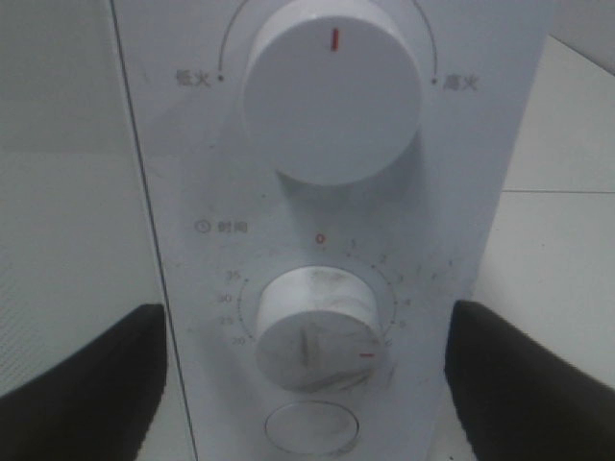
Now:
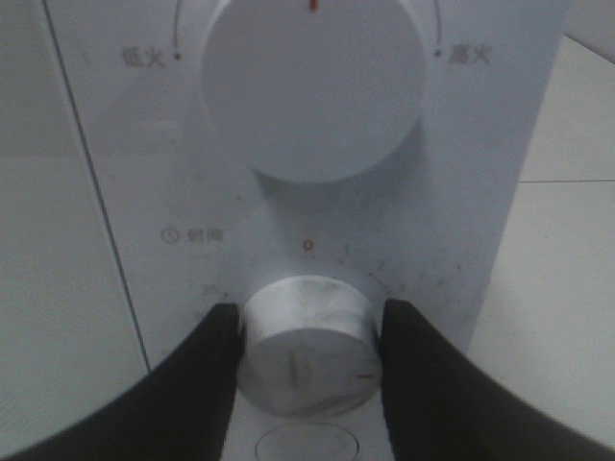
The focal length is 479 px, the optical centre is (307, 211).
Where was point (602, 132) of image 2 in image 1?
[601, 143]
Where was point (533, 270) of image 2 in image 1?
[528, 274]
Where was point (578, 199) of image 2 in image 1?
[575, 208]
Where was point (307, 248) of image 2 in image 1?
[319, 241]
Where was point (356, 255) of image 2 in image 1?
[359, 250]
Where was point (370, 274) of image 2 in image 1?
[370, 267]
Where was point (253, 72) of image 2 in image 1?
[277, 92]
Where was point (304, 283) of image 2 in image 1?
[315, 273]
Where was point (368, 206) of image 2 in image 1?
[370, 206]
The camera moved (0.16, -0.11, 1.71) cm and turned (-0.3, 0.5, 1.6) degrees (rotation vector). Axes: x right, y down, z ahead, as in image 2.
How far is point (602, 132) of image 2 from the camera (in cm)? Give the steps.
Same point in image 1: (601, 143)
Lens distortion: small
Without the rotation = (601, 143) rotated by (0.3, -0.5, -1.6) degrees = (593, 133)
Disparity in x = 593 - 602 = -9 px, too small to triangulate
Depth by eye ≈ 52.3 cm
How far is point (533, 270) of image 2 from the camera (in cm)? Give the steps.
Same point in image 1: (528, 274)
Lens distortion: small
Without the rotation = (528, 274) rotated by (0.3, -0.5, -1.6) degrees = (524, 265)
Disparity in x = 524 - 533 = -9 px, too small to triangulate
Depth by eye ≈ 33.3 cm
